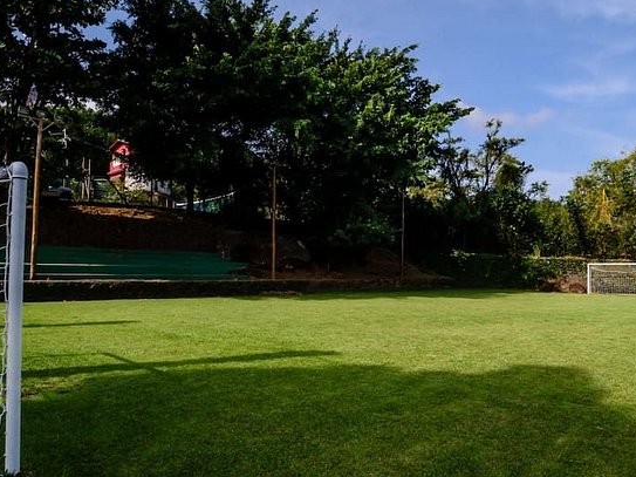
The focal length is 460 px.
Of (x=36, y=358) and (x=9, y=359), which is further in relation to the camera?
(x=36, y=358)

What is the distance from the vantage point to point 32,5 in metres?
13.9

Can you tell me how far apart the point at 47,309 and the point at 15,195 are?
7699mm

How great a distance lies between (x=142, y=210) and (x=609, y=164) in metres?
28.6

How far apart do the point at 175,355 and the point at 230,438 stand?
2.44 meters

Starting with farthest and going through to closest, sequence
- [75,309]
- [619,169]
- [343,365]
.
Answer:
1. [619,169]
2. [75,309]
3. [343,365]

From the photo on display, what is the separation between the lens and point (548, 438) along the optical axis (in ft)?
9.01

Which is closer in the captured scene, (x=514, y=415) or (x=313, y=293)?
(x=514, y=415)

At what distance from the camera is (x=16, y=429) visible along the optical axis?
2.36 m

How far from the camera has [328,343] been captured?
5.80 meters

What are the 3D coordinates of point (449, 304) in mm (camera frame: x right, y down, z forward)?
(3550, 1780, 12229)

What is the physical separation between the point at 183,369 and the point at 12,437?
209 cm

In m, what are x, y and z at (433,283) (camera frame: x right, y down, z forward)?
(5.14, 1.98, 20.08)

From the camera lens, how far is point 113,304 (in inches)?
419

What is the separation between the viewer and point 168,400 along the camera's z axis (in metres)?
3.45

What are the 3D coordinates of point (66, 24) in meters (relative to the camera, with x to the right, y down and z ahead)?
(-7.74, -6.58, 14.91)

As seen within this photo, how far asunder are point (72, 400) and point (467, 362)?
12.1ft

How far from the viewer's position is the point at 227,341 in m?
5.84

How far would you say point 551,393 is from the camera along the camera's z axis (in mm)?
3707

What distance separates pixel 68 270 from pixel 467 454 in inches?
542

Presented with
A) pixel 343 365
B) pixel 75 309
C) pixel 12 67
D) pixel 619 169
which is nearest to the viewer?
pixel 343 365

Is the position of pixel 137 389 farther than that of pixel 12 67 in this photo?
No

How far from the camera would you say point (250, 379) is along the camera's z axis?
407cm
